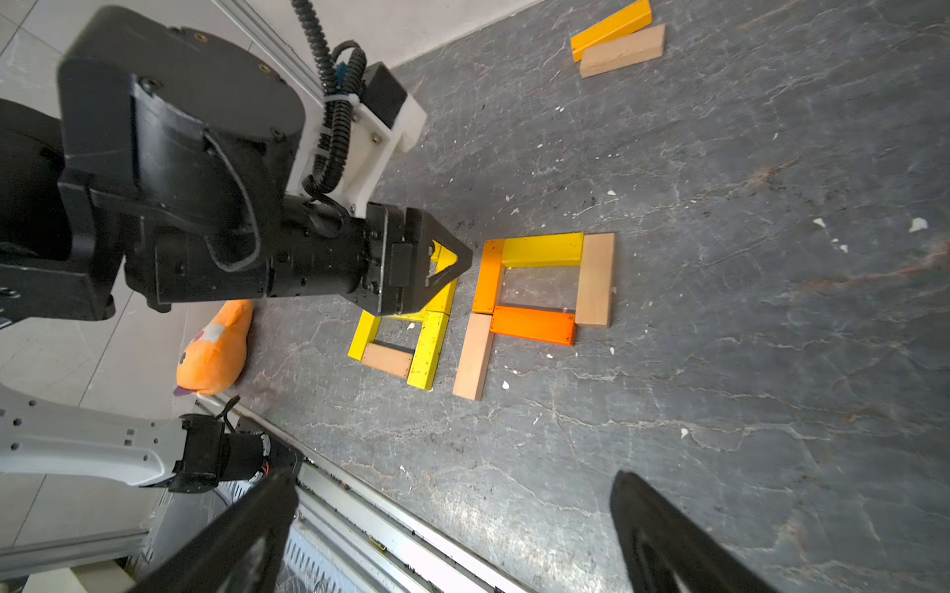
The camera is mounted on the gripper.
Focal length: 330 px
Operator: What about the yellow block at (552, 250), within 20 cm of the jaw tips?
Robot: Nope.
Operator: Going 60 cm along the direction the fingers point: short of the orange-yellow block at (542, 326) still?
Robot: Nope.
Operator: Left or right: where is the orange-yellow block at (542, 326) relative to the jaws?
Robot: Right.
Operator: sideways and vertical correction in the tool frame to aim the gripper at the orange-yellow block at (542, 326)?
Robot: Right: 8.4 cm and down: 9.0 cm.
